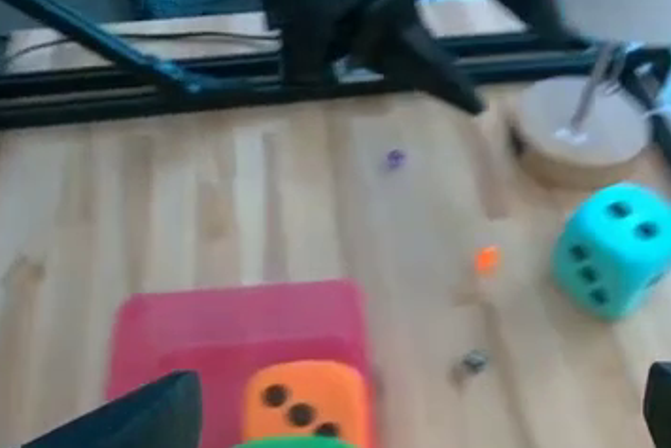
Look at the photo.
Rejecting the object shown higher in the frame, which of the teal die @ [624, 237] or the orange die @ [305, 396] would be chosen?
The orange die
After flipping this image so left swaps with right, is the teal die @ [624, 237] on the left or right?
Left
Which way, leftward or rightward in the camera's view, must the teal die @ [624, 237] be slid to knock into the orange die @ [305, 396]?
Leftward
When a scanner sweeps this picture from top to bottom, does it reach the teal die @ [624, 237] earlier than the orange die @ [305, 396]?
Yes
